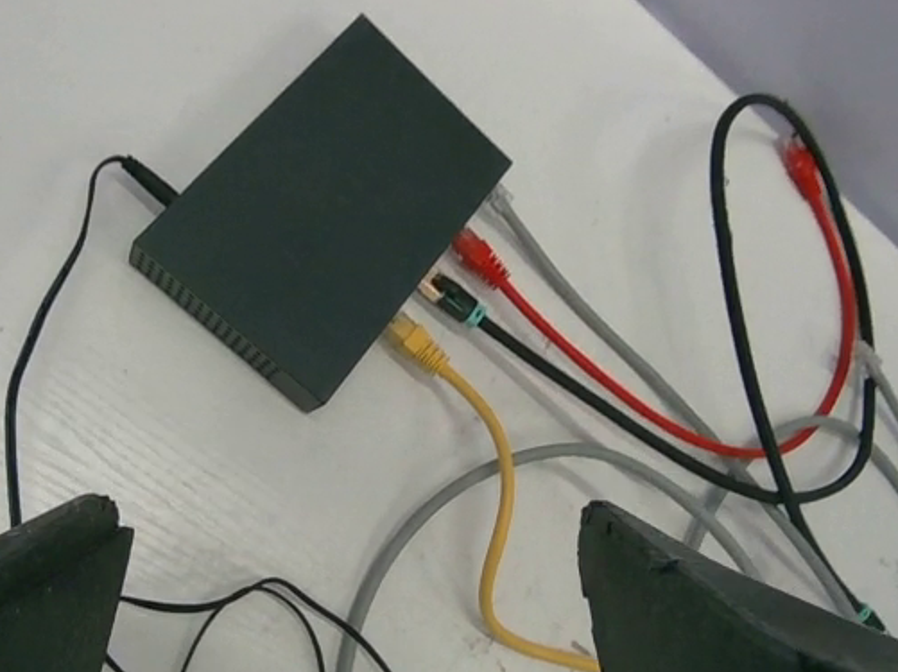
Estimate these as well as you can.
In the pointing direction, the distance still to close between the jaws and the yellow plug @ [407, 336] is 0.171 meters.
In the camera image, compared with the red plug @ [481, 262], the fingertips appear lower.
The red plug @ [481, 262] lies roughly 0.247 meters from the fingertips.
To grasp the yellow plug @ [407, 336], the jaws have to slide right.
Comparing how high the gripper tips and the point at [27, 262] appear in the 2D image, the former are lower.
